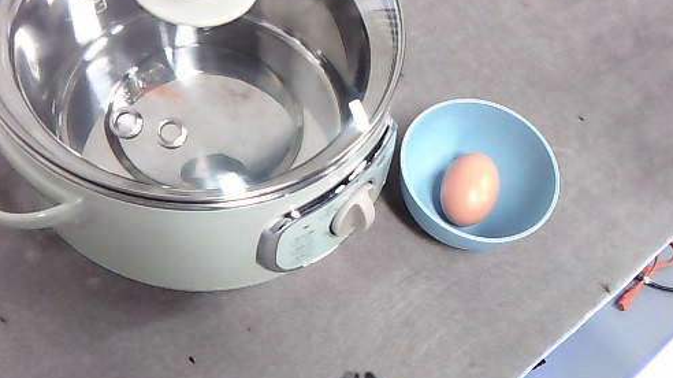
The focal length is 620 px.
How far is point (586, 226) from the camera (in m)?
0.510
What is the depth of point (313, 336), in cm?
44.2
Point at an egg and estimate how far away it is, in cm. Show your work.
Pixel: (472, 178)
Edge pixels: (470, 154), (470, 225)
Span in the image = 225 − 154 = 71 px
True span ≈ 5.5 cm
Distance from the camera = focal length × true span ÷ span in the image = 620 × 5.5 ÷ 71 = 48.0 cm
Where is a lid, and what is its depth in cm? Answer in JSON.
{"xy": [216, 71], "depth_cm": 47.0}
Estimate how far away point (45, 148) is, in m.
0.318
